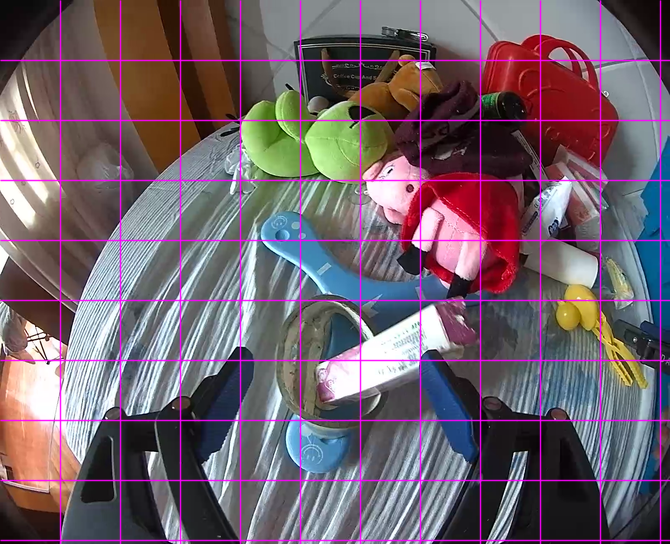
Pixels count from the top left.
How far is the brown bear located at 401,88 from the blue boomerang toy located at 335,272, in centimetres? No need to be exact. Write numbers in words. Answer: Twenty-eight centimetres
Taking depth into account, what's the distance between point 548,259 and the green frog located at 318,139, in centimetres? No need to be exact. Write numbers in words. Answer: Twenty-eight centimetres
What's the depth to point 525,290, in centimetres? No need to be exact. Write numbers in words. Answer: Twenty-three centimetres
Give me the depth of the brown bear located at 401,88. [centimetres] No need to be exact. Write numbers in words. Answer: Twenty-seven centimetres
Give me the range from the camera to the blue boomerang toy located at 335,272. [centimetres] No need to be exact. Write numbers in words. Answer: Twenty-four centimetres
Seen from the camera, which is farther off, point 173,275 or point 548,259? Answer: Point 173,275
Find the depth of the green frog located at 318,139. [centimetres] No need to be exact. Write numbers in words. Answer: Twenty-four centimetres
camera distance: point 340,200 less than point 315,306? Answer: No
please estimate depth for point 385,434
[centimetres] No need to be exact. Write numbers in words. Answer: Seventeen centimetres
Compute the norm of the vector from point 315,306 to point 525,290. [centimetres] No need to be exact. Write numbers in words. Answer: Twenty-three centimetres
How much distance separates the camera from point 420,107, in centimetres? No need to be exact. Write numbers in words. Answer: Seventeen centimetres
